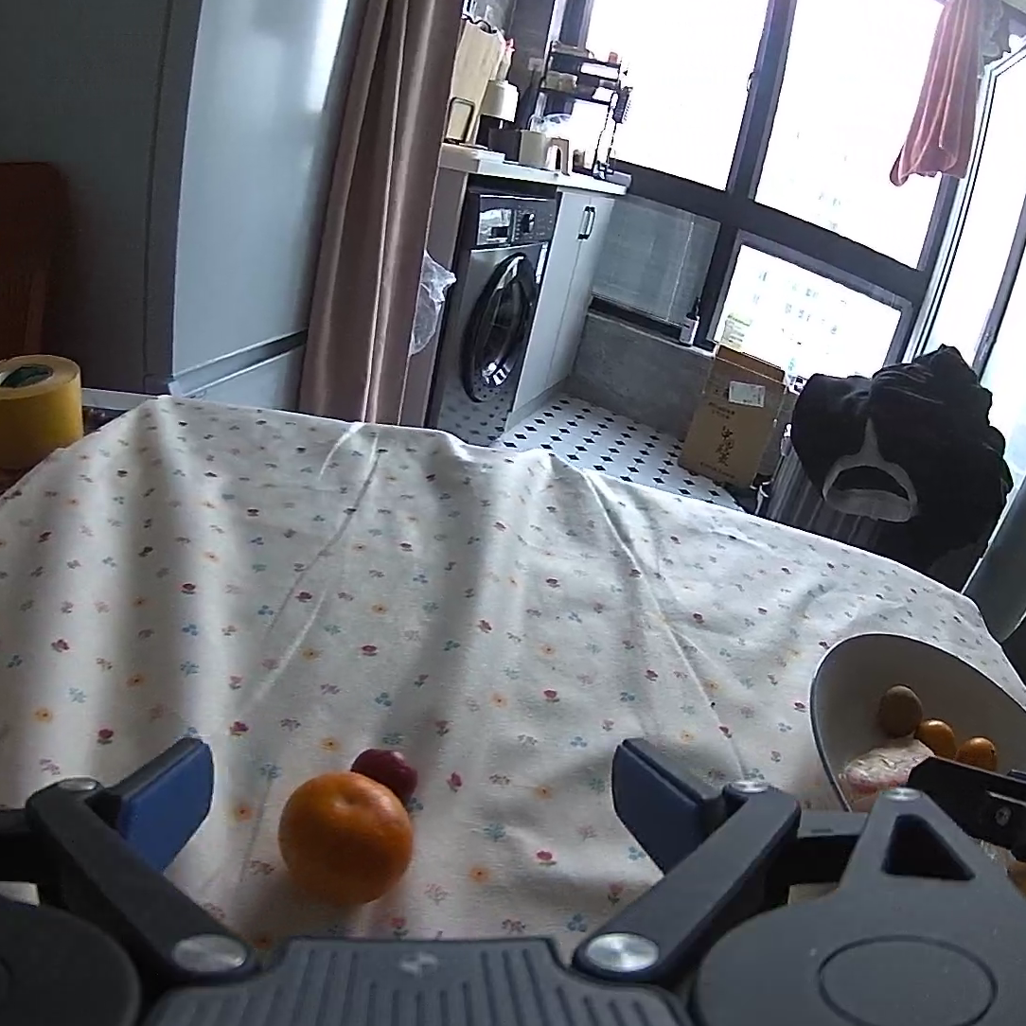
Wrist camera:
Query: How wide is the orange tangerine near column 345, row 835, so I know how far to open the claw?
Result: 4.3 cm
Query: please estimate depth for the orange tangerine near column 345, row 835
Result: 20.2 cm
